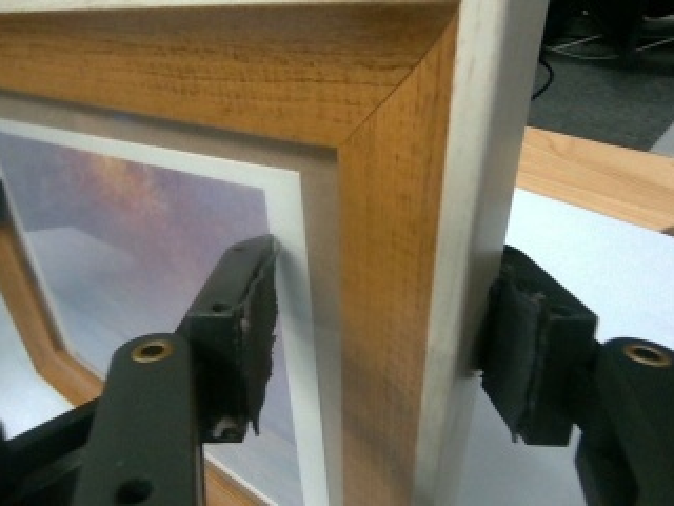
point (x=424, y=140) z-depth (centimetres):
7
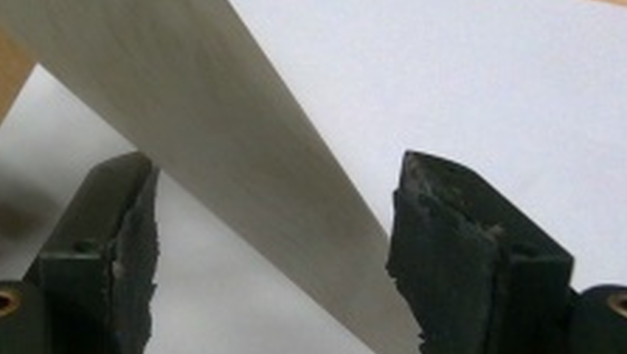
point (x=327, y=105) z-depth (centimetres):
28
